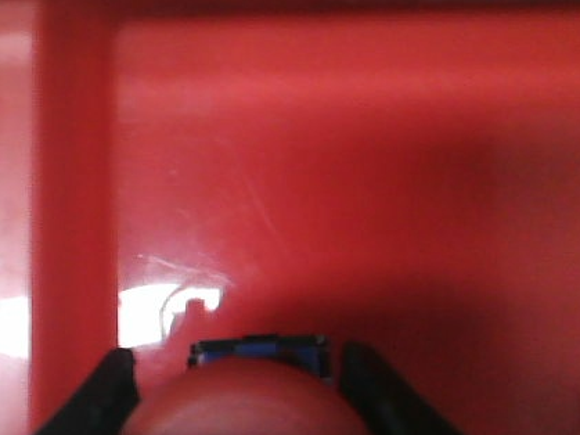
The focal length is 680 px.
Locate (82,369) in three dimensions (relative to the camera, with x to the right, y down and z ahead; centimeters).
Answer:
(-4.9, 3.6, 15.9)

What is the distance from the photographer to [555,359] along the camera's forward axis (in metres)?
0.182

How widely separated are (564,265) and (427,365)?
44mm

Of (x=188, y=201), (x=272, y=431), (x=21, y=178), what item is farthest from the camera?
(x=188, y=201)

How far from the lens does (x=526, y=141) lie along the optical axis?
0.184 meters

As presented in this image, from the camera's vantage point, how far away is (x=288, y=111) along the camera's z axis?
0.180 metres

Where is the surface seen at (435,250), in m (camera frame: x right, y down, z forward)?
(0.038, 0.008, 0.181)

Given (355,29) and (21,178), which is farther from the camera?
(355,29)

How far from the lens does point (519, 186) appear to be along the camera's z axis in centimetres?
18.4

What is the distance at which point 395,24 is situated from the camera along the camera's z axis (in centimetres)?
18.2

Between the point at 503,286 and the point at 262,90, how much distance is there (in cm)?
8.1

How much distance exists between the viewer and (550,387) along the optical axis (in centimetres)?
18.2

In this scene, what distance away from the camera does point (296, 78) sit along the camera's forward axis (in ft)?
0.593

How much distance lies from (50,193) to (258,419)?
0.276 ft

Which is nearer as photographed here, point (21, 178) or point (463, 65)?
point (21, 178)

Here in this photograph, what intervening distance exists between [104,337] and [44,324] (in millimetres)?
26

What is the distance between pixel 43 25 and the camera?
0.147 metres

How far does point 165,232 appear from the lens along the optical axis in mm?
175

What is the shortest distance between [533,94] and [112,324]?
12.5cm

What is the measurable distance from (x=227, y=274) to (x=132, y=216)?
0.029 meters

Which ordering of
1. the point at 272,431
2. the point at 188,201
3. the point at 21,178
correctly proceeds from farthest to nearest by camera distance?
the point at 188,201, the point at 21,178, the point at 272,431

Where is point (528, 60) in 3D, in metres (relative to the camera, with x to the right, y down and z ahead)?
(0.062, -0.041, 0.185)
